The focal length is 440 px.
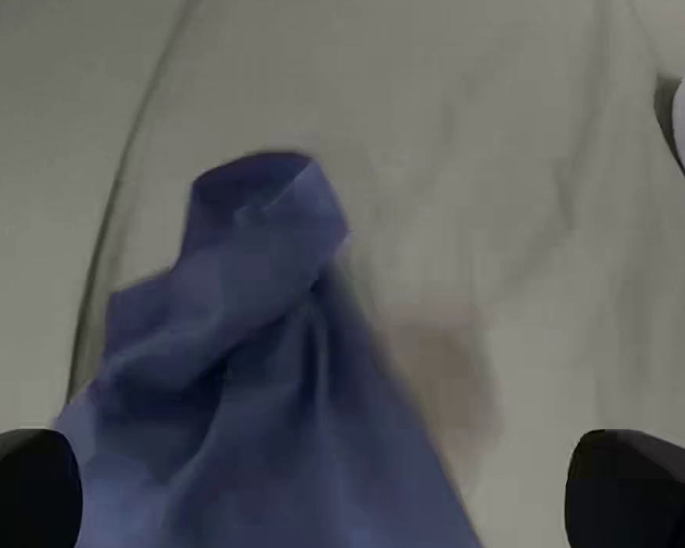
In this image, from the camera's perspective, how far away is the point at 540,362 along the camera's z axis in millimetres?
148

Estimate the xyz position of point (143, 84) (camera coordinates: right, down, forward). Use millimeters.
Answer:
(-126, -119, 243)

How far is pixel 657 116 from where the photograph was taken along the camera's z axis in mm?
176

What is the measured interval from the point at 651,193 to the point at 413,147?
4.40 inches

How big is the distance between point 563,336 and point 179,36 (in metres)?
0.287

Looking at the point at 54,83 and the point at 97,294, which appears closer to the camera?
the point at 97,294

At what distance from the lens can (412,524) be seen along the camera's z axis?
0.148 m

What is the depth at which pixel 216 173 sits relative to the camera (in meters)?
0.200

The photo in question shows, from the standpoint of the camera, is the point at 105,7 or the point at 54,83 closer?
the point at 54,83

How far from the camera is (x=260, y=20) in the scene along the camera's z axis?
0.247 metres

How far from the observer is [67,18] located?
1.020ft

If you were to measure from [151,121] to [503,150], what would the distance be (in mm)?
190

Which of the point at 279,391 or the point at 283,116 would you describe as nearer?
the point at 279,391

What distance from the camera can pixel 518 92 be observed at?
0.194 meters

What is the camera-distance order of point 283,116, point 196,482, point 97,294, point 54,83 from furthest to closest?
point 54,83 → point 283,116 → point 97,294 → point 196,482

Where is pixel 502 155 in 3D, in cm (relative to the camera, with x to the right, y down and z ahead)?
(7.1, -5.1, 18.2)

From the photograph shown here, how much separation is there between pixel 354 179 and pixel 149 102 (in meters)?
0.142

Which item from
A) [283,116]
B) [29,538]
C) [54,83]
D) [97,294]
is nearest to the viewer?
[29,538]

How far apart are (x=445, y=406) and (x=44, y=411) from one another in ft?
0.578

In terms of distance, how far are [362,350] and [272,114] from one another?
128mm

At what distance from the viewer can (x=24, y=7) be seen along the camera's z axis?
1.175 ft

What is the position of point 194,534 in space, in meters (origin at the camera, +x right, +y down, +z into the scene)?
(-0.060, 0.112, 0.161)

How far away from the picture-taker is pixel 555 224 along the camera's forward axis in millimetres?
166
